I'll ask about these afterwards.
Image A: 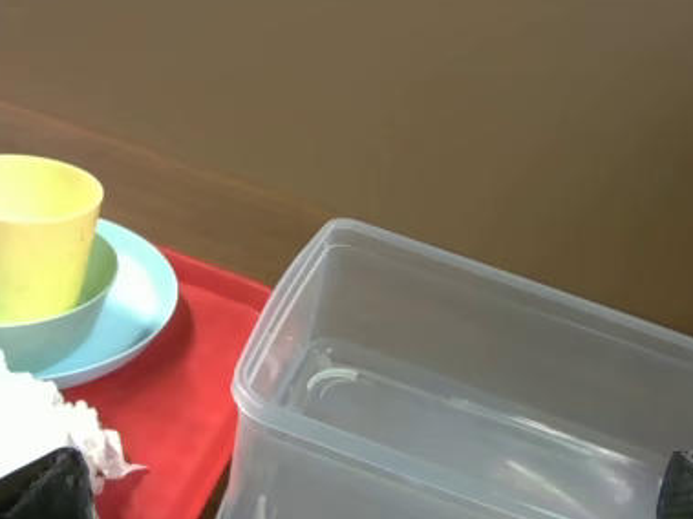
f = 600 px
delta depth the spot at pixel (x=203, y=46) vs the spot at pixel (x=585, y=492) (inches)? About 9.3 inches further away.
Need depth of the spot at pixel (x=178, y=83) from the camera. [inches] Somewhere near 23.9 inches.
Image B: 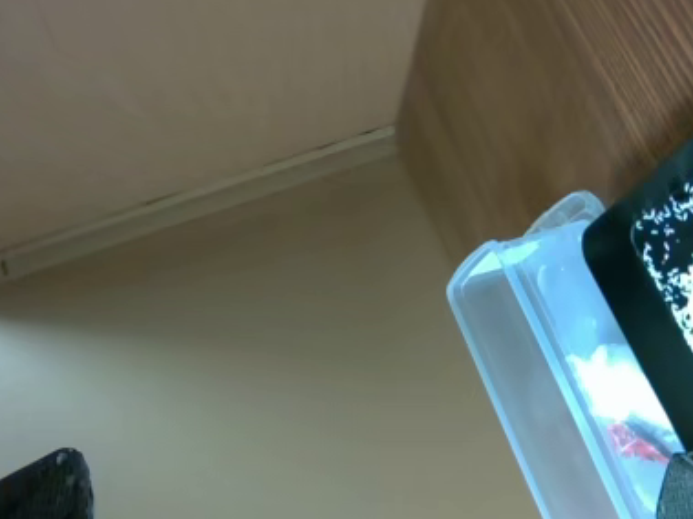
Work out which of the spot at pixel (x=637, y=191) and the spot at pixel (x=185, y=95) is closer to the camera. The nearer one is the spot at pixel (x=637, y=191).
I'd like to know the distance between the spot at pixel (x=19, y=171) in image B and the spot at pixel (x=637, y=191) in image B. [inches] It comes to 25.3 inches.
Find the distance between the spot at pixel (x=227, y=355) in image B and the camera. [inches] Roughly 33.8 inches from the viewpoint.
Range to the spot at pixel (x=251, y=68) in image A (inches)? 23.1 inches, roughly.
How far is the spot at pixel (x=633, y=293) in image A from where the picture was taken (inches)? Roughly 23.3 inches from the viewpoint.
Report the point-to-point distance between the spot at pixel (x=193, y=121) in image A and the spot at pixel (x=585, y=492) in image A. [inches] approx 19.5 inches
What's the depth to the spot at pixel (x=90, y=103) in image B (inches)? 24.8 inches, roughly.
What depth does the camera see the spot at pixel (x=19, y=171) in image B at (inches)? The depth is 27.1 inches.
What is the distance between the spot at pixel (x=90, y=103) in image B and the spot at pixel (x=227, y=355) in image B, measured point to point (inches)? Straight line: 15.3 inches.
